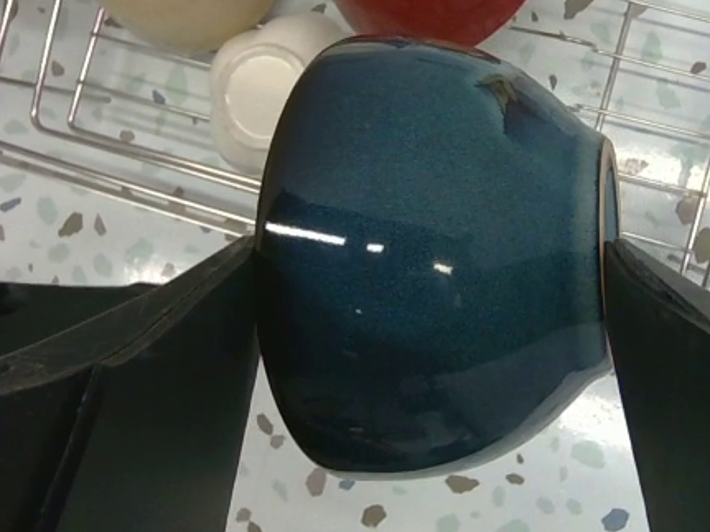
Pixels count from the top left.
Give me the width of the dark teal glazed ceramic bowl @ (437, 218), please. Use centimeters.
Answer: 7.0 cm.
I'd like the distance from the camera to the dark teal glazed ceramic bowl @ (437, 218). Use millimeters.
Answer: 125 mm.
